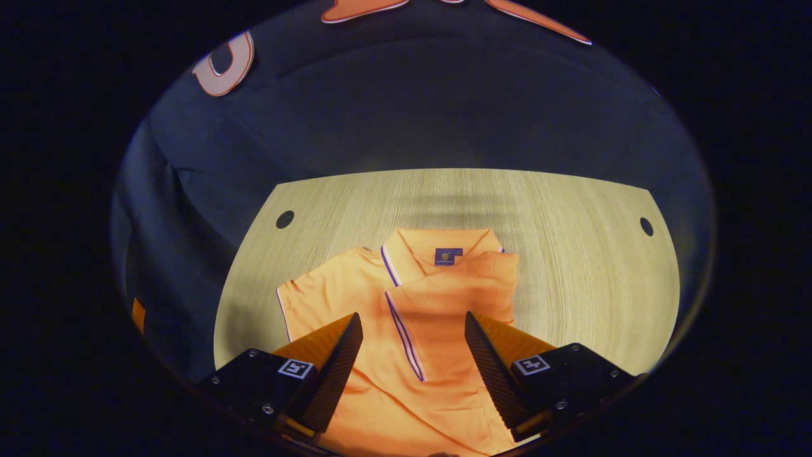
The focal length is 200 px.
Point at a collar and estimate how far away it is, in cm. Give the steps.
Location: (410, 248)
Endpoints: (384, 261), (483, 229)
Span in pixels = √((483 − 384)² + (261 − 229)²) = 104 px
True span ≈ 16.0 cm
Depth = focal length × true span ÷ span in pixels = 200 × 16.0 ÷ 104 = 30.8 cm
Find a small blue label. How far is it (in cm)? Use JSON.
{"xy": [444, 252], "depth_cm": 29.8}
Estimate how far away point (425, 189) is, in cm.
38.7
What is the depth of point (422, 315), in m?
0.243
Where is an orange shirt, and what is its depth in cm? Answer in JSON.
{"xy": [407, 302], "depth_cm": 25.8}
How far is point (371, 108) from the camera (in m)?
0.272
